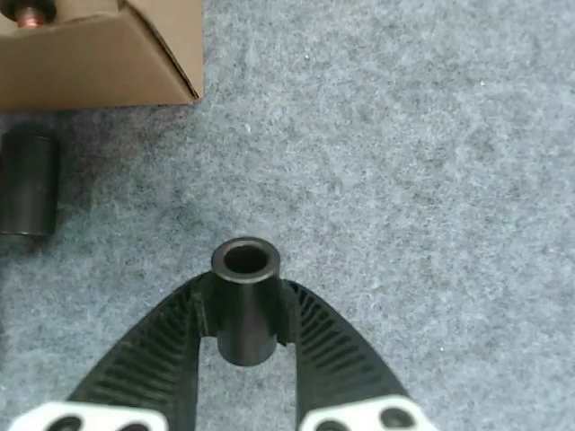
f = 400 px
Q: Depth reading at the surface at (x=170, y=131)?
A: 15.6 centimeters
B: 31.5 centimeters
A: A
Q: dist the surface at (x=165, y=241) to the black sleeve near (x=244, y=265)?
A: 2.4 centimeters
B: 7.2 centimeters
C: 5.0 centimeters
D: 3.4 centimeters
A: C
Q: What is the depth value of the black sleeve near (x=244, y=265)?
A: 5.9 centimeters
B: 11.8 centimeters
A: B
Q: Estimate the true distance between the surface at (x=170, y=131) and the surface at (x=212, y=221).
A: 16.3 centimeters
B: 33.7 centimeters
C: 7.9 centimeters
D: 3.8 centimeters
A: D
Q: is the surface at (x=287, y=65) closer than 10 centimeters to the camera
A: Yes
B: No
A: B
